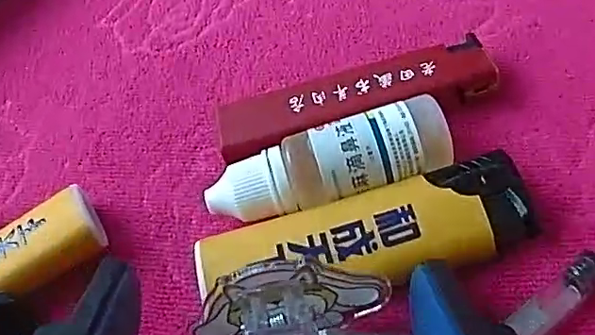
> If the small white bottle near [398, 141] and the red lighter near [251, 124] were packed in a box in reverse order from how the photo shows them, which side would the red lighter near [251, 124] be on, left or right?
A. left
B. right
B
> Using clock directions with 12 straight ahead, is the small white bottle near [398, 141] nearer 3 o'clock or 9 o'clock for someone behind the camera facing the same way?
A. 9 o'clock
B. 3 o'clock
B
